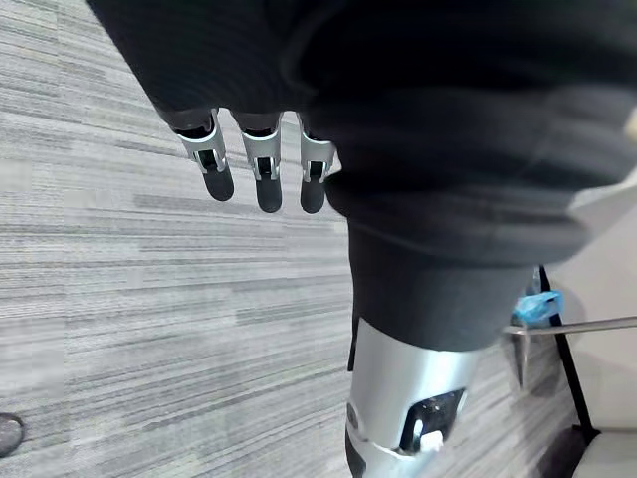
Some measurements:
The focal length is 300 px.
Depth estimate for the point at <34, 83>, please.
about 52.9 centimeters
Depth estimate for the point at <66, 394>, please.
about 46.9 centimeters
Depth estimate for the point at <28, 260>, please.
about 47.8 centimeters
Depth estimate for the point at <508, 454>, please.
about 113.0 centimeters
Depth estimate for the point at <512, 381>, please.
about 128.8 centimeters
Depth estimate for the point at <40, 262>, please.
about 48.6 centimeters
